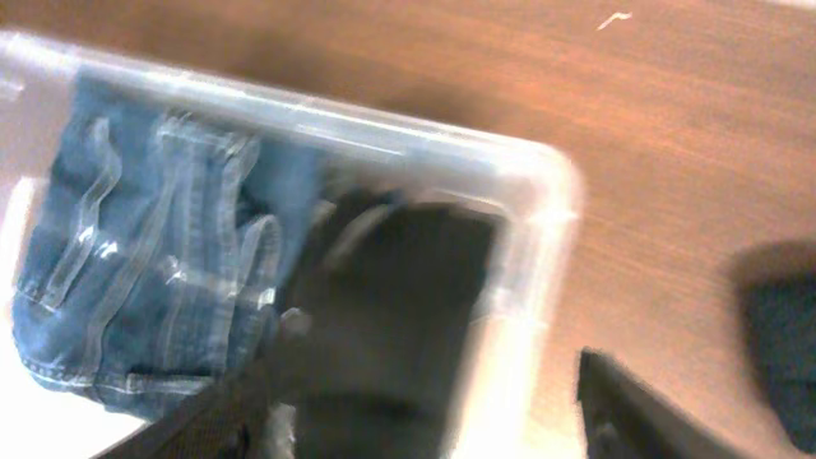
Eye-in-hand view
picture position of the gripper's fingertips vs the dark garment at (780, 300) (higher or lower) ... lower
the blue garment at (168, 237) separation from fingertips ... 25cm
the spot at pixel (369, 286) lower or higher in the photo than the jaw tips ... higher
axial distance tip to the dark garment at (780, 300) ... 18cm
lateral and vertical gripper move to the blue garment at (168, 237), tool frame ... left 16cm, down 5cm
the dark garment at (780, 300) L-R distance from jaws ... right 28cm
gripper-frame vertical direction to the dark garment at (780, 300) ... down
